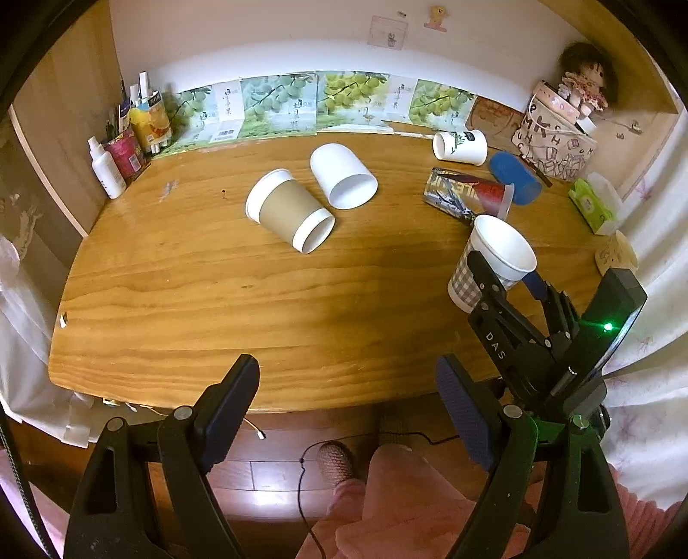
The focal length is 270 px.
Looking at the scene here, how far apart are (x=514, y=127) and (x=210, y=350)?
816 millimetres

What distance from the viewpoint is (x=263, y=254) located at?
0.293 meters

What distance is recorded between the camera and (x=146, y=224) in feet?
0.998

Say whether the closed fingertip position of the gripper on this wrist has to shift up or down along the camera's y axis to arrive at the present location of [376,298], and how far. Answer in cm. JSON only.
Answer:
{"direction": "up", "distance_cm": 2.3}

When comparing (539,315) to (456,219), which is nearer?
(539,315)

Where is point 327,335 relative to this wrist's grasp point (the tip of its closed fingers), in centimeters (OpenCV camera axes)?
(-1.7, 1.2, 12.5)

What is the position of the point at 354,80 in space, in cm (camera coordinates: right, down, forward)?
(2.1, -42.1, 41.6)

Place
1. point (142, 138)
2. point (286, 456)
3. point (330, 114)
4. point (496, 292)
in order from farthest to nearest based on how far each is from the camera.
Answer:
point (286, 456) → point (330, 114) → point (142, 138) → point (496, 292)

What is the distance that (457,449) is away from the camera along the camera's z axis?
32.86 inches

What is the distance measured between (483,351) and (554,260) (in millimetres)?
246

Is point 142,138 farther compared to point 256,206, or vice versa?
point 142,138

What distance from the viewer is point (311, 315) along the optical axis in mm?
263

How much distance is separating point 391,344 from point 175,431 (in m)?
0.219

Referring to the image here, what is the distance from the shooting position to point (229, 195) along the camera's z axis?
337mm

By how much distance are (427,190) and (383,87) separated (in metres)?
0.312

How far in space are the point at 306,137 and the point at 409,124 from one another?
0.773ft

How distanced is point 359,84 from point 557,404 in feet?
1.940

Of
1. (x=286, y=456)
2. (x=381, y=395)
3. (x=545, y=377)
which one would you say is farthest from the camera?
(x=286, y=456)

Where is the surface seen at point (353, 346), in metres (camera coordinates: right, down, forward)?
(0.009, 0.057, 0.252)

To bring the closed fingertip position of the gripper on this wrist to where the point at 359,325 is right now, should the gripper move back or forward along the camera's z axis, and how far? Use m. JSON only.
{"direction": "forward", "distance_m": 0.132}

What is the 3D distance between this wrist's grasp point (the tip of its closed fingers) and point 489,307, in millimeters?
108

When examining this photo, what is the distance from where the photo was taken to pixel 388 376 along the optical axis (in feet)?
0.788

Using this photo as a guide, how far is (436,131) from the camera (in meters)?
0.485

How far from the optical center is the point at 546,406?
0.118 metres

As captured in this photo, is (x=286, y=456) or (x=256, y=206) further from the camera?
(x=286, y=456)

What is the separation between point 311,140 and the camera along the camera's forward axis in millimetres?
416

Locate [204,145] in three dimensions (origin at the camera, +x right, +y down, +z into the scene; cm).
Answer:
(-26.8, -27.1, 40.2)
